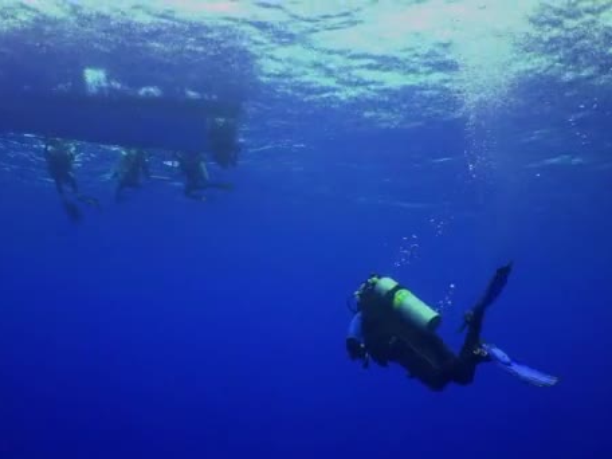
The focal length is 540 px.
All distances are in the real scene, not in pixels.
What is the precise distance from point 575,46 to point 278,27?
770 cm

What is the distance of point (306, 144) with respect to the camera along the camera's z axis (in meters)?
23.2

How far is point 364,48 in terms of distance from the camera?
548 inches

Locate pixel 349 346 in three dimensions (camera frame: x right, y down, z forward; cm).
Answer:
(59, 158, 723)

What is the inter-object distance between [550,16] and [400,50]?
356cm

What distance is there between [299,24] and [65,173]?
8815 mm

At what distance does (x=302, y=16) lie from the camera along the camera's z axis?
12.0 metres

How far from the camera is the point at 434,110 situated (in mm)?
19028

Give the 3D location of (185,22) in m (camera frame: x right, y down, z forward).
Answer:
(-2.77, -4.78, 12.29)

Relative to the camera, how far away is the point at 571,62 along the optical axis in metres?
15.0

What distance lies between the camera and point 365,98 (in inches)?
709

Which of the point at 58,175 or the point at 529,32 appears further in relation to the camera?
the point at 58,175

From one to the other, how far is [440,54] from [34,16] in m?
10.0

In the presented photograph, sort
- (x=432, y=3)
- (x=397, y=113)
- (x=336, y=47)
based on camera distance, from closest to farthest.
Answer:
(x=432, y=3) < (x=336, y=47) < (x=397, y=113)

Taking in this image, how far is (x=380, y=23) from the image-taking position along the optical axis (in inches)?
488

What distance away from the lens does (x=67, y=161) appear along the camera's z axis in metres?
16.3

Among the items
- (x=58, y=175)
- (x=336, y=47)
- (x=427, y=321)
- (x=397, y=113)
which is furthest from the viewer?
(x=397, y=113)

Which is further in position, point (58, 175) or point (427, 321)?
point (58, 175)

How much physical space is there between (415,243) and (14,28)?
43.5 m

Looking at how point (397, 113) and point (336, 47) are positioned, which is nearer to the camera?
point (336, 47)

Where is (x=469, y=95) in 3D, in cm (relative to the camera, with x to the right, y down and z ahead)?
(528, -433, 1752)

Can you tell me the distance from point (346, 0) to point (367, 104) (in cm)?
736

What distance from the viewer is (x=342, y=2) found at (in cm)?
1136
